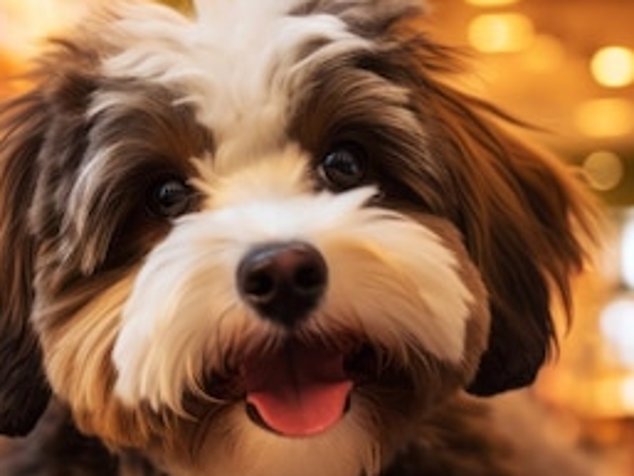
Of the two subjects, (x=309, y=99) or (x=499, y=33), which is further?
(x=499, y=33)

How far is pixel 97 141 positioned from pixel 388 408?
0.39m

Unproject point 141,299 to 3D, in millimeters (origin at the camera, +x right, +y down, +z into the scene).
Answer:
(-157, 55, 1329)

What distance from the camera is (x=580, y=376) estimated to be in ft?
59.7

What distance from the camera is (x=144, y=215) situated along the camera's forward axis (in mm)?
1485

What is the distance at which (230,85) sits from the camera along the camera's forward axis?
146 cm

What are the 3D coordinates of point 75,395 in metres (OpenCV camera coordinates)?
(-0.23, 0.15, 1.41)

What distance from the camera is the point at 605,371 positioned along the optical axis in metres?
19.9

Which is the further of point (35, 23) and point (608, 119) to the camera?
point (608, 119)

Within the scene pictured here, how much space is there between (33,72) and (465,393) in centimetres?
59

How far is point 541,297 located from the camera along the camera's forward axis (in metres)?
1.62

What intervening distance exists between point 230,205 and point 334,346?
0.18 m

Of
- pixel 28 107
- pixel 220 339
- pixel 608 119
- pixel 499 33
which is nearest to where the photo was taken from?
pixel 220 339

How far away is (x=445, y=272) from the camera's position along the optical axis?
1371mm

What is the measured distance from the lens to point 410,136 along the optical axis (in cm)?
151

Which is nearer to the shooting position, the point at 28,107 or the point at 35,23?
the point at 28,107

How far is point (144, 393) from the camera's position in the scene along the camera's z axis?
1310 mm

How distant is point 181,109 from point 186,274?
22 cm

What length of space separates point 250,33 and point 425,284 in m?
0.32

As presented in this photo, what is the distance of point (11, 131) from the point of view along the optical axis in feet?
5.21

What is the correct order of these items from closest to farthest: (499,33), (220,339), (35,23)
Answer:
(220,339)
(35,23)
(499,33)

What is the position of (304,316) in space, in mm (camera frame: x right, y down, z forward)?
(-11, 69, 1299)

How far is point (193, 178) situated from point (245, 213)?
12cm
